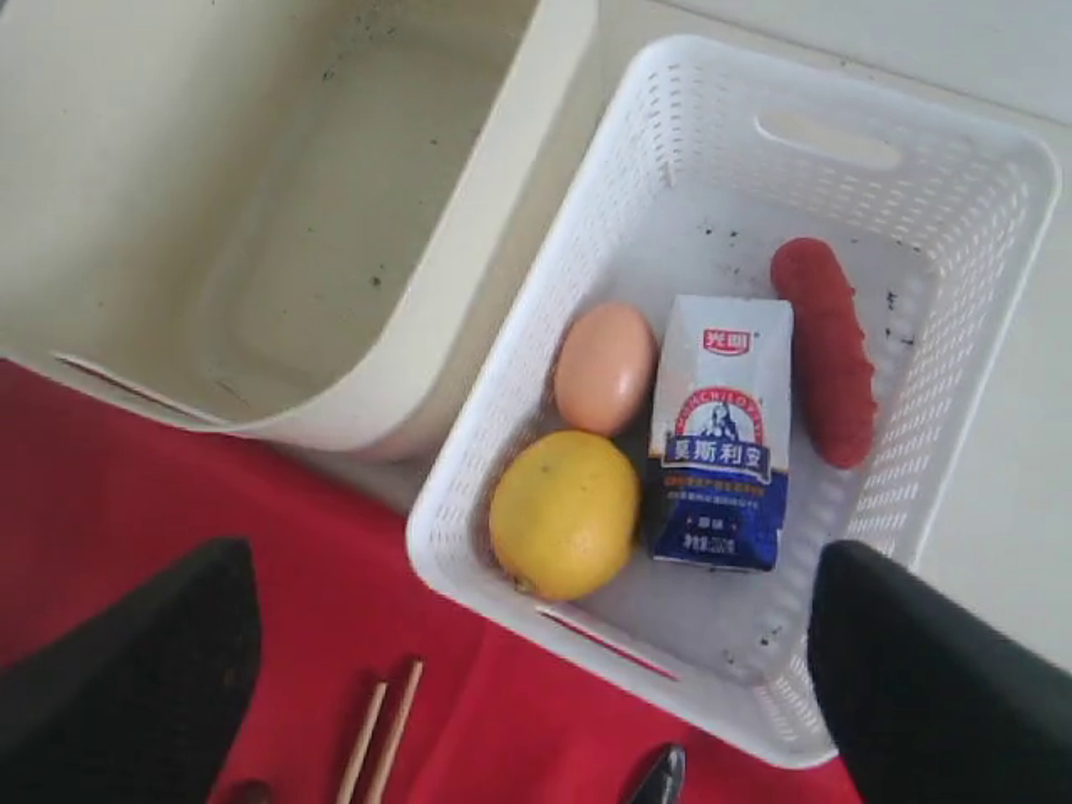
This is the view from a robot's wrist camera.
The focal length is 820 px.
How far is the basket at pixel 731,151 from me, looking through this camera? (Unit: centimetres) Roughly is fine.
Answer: 34 cm
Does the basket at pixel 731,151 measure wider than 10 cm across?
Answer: Yes
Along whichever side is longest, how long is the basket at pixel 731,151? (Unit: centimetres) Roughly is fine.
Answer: 21 cm
